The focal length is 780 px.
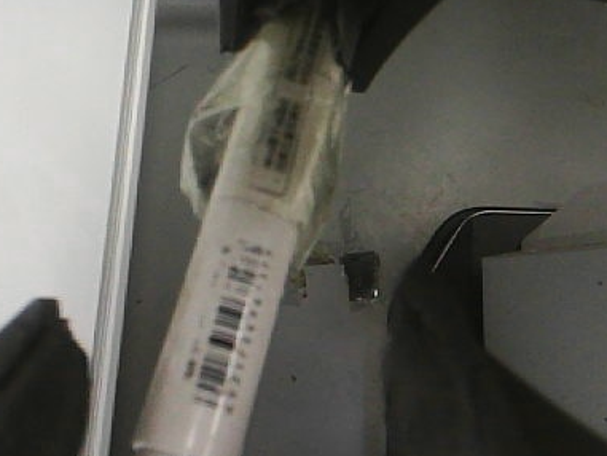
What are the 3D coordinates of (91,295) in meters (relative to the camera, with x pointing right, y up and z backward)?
(-0.108, -0.035, -0.394)

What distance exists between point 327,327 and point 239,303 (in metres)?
0.961

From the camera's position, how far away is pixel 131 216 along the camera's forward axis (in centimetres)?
41.9

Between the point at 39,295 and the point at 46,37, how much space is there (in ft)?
0.416

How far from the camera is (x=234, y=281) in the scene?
4.56 inches

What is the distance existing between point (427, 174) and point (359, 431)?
0.361 meters

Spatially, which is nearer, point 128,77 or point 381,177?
point 128,77

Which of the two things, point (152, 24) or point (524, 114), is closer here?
point (152, 24)

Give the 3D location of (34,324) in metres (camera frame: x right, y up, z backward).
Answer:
(-0.037, -0.013, -0.105)

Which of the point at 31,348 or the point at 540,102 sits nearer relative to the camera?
the point at 31,348

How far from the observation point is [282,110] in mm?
130

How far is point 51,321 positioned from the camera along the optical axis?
0.356 feet

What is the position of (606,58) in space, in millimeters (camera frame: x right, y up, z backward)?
(426, 242, -1142)

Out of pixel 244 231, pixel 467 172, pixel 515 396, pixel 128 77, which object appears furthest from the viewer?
pixel 467 172

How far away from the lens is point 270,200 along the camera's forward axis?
122 millimetres

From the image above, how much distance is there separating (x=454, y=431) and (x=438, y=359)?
0.010m

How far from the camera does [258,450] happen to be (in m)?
1.031

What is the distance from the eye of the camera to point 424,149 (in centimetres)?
113.0

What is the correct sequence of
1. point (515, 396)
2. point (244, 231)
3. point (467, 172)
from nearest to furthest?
point (515, 396) → point (244, 231) → point (467, 172)

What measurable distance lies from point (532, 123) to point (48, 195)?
888 millimetres

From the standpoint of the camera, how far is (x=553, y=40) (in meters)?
1.155

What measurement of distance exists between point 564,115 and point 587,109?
0.031 m

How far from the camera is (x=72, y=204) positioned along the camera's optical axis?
1.262 ft
